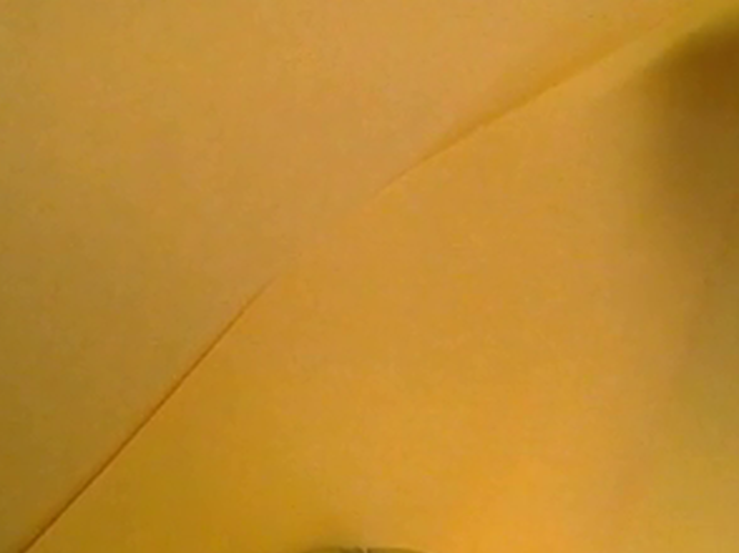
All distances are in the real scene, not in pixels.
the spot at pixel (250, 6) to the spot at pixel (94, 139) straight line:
1.5 centimetres
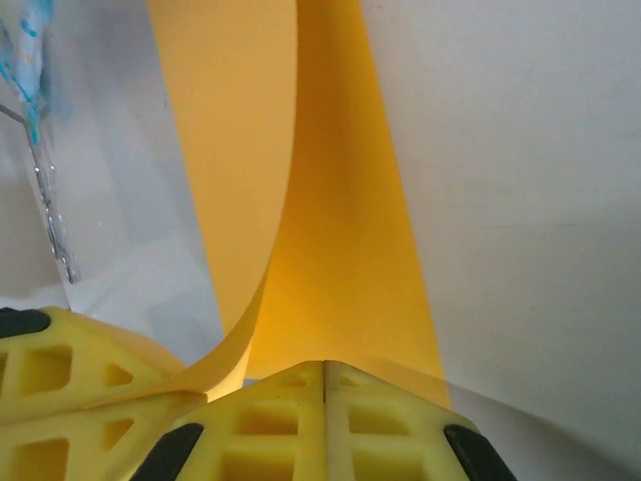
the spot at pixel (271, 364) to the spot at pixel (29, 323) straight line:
9.0 centimetres
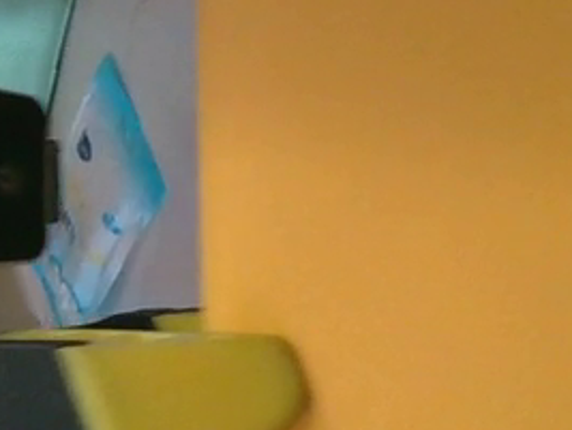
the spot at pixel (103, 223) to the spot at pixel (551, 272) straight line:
36.6 centimetres
